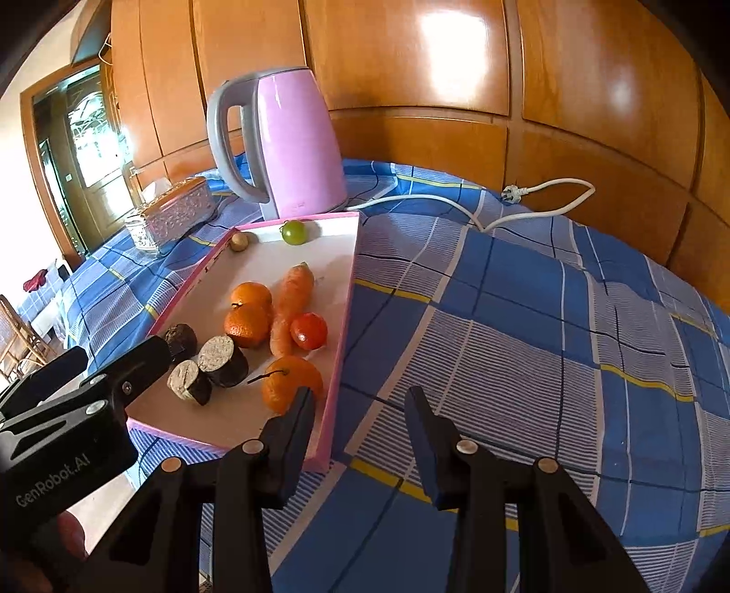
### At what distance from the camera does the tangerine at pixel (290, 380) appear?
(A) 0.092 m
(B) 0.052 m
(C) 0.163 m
(C) 0.163 m

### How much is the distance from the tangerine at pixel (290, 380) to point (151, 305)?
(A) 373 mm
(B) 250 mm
(B) 250 mm

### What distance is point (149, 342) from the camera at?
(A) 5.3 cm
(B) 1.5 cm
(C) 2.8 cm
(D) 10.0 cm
(D) 10.0 cm

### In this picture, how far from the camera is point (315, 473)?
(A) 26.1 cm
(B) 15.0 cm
(B) 15.0 cm

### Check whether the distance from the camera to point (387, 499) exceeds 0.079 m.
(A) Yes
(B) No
(A) Yes

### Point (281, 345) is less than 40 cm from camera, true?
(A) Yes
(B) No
(A) Yes

